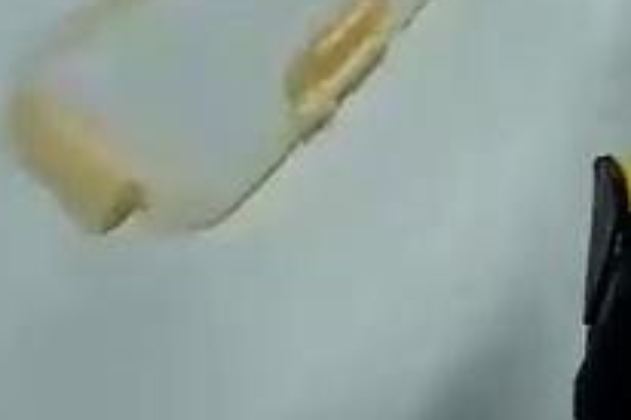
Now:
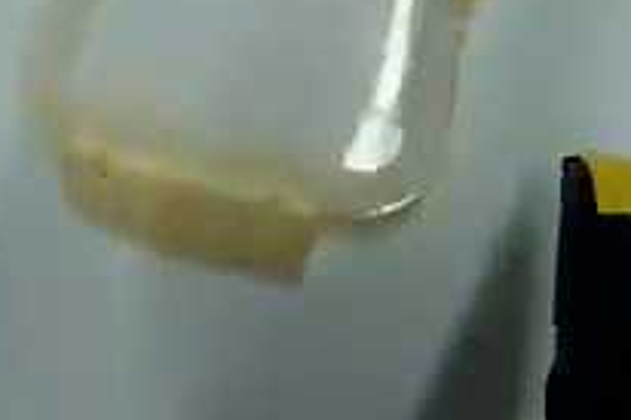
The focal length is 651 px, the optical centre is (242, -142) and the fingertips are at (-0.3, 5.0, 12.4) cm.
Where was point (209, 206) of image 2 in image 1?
[100, 183]
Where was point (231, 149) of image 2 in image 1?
[125, 153]
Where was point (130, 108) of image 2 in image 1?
[80, 106]
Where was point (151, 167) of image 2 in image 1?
[73, 141]
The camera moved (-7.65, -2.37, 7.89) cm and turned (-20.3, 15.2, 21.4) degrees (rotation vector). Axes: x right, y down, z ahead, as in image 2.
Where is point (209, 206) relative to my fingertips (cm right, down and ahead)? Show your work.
Same point in image 1: (100, 183)
Lens distortion: large, but it has little effect on this depth
With the camera's turn undone = (100, 183) rotated by (20.3, -15.2, -21.4) degrees = (21, 3)
Disparity in y = 3 - 206 = -203 px
Pixels from centre = 3 - (-142) = 145 px
Depth = (focal length * move down - pixels from centre * move ahead) / disparity = (651 * (-2.37) - 145 * 7.89) / (-203) = (-1542.87 - 1144.05) / (-203) = -2686.92 / (-203) = 13.2 cm
Right of the camera ~ -0.7 cm
Down from the camera ~ 7.9 cm
Offset = (right, down, depth) - fingertips = (-0.7, 7.9, 13.2) - (-0.3, 5.0, 12.4) = (-0.4, 2.9, 0.8) cm
Between the fingers? no
